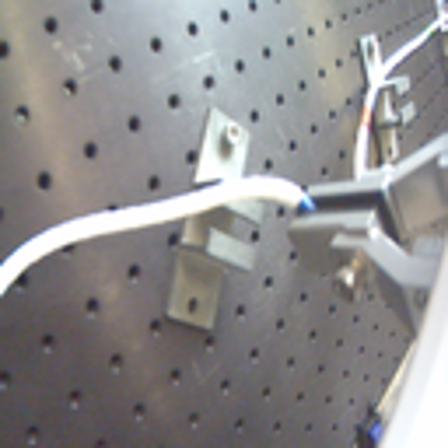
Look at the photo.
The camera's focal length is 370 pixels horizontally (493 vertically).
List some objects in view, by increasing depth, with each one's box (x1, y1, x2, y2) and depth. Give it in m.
1. silver metal bracket: [168, 108, 262, 329], 0.165 m
2. metal screw: [224, 122, 242, 150], 0.195 m
3. silver metal bracket: [360, 35, 416, 164], 0.289 m
4. white cable: [354, 14, 448, 178], 0.349 m

